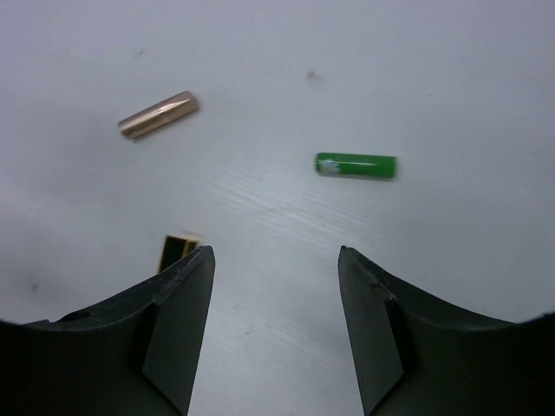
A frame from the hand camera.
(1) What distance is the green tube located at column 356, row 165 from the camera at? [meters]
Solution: 0.284 m
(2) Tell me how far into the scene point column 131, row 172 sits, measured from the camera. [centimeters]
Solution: 34.2 cm
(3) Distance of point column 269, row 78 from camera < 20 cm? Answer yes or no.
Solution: no
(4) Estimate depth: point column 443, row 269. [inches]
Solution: 10.8 in
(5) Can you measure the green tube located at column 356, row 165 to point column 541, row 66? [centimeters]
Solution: 17.4 cm
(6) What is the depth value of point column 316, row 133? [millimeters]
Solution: 310 mm
